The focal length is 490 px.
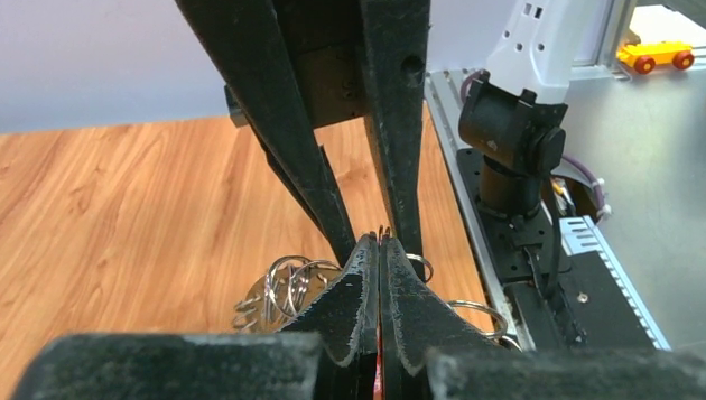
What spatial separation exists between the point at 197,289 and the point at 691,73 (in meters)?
0.75

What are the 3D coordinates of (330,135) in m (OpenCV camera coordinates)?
(-0.029, -0.086, 0.641)

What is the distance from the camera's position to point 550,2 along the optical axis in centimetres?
36.4

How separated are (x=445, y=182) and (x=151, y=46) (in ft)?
1.52

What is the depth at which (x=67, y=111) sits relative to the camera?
762 millimetres

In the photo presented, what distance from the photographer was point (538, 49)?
0.38 metres

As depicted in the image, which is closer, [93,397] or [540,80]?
[93,397]

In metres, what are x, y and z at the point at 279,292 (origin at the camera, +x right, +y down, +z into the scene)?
(-0.067, 0.085, 0.454)

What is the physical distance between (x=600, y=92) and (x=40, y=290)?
0.72m

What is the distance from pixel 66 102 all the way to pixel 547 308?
72.9 centimetres

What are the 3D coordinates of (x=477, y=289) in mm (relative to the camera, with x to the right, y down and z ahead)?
(116, 83, 442)

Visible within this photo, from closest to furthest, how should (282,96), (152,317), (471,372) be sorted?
1. (471,372)
2. (282,96)
3. (152,317)

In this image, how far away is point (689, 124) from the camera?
599mm

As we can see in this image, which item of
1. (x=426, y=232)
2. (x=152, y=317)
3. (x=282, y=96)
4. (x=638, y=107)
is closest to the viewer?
(x=282, y=96)

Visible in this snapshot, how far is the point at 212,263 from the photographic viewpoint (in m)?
0.49

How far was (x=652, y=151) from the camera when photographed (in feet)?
1.85

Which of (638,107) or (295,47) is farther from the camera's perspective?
(638,107)

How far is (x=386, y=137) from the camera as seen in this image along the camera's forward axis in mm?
156

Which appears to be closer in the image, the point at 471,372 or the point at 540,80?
the point at 471,372

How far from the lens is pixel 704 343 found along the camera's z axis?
379 mm

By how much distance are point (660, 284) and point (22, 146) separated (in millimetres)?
780

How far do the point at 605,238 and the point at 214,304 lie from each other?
15.16 inches

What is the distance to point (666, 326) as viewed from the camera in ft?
1.29
